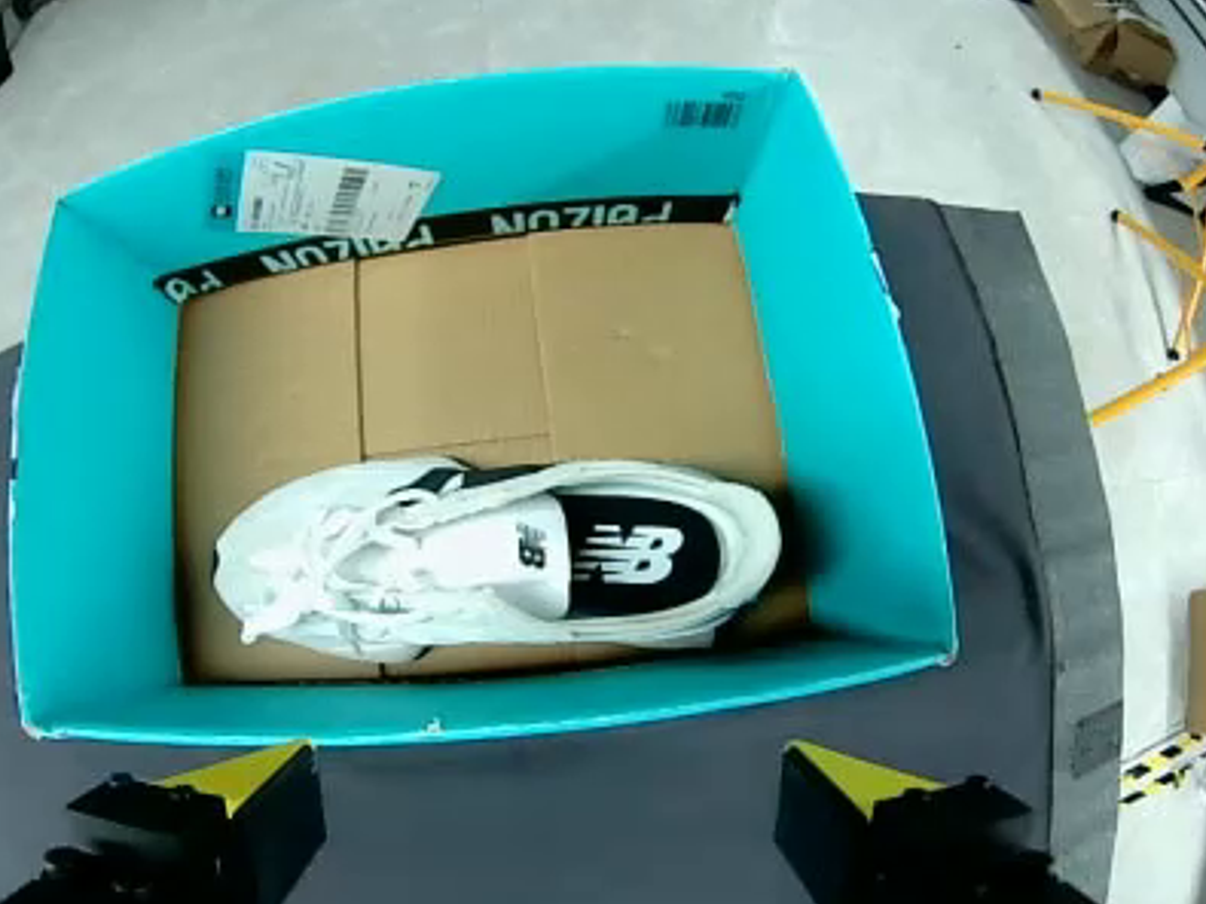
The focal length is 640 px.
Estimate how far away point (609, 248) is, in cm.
39.2
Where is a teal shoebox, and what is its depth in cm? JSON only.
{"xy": [563, 148], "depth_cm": 30.5}
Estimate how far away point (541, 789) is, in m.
0.353
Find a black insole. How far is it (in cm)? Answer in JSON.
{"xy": [645, 554], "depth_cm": 31.9}
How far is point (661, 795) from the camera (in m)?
0.351
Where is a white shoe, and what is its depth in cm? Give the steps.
Location: (380, 560)
Endpoints: (497, 471), (497, 642)
Size in the image = 642 - 471 = 171 px
True size ~ 7.7 cm
Distance = focal length * true size / size in the image = 640 * 7.7 / 171 = 28.8 cm
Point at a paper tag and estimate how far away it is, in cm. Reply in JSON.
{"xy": [294, 193], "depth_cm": 30.5}
